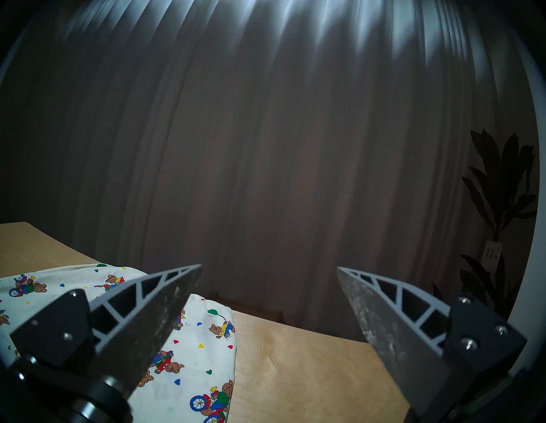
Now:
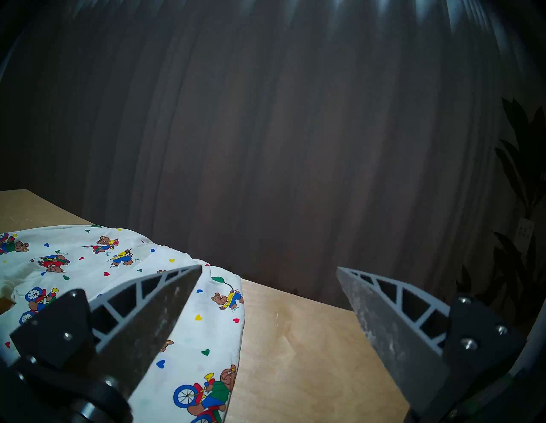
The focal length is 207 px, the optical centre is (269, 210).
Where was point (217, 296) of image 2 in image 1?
[213, 327]
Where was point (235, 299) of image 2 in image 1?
[228, 329]
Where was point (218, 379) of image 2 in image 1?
[220, 390]
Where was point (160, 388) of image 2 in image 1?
[178, 399]
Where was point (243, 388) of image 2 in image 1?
[238, 396]
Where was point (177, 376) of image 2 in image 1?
[190, 390]
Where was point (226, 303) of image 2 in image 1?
[221, 333]
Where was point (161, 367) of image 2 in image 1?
[178, 384]
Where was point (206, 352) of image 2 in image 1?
[210, 372]
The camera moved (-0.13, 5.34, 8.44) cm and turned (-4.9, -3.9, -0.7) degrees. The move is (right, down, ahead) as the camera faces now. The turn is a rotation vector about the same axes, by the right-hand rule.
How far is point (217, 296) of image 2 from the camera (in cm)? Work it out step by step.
In image 1: (213, 327)
Lens distortion: too large to triangulate
Depth by eye: about 29.9 cm
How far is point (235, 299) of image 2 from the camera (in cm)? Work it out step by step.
In image 1: (228, 329)
Lens distortion: small
Corrected for the turn = (228, 329) rotated by (4.9, 3.9, 0.7) degrees = (243, 305)
Disparity in x = 243 - 235 = 8 px, too small to triangulate
Depth by eye: about 30.3 cm
